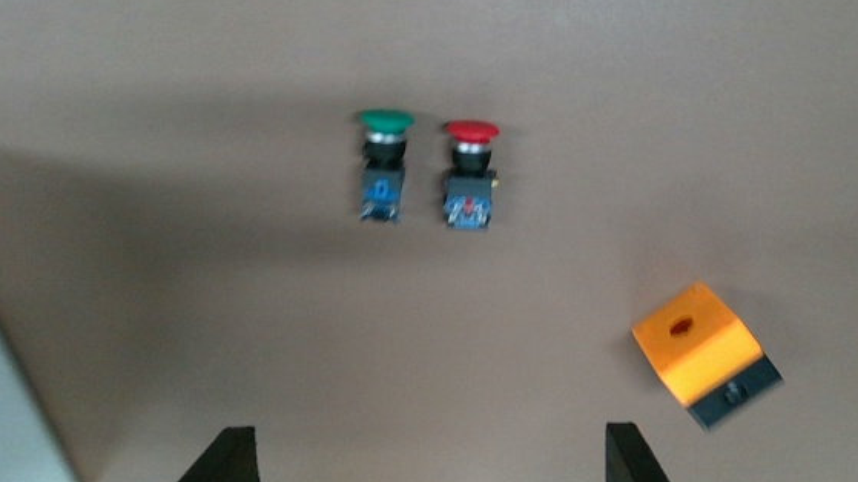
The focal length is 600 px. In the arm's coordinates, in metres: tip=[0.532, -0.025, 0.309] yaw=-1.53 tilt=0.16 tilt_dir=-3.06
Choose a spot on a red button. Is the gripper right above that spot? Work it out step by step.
Red button: pixel (470, 174)
Going straight down, the gripper lands at: (448, 193)
Gap right in the picture: about 0.017 m
Gap up in the picture: about 0.013 m
Picture right, in the arm's axes = (cos(yaw), sin(yaw)) = (cos(-1.53), sin(-1.53)) = (0.041, -0.999)
Picture up, in the arm's axes = (-sin(yaw), cos(yaw)) = (0.999, 0.041)
Move = gap right * picture right + gap up * picture up = 0.017 * (0.041, -0.999) + 0.013 * (0.999, 0.041) = (0.014, -0.016) m
Target = tip + move = (0.532, -0.025) + (0.014, -0.016) = (0.546, -0.041) m
Distance to move = sqrt(0.014^2 + (-0.016)^2) = 0.021 m
Lined up (within 0.02 m)? 0.021 >= 0.02, so no
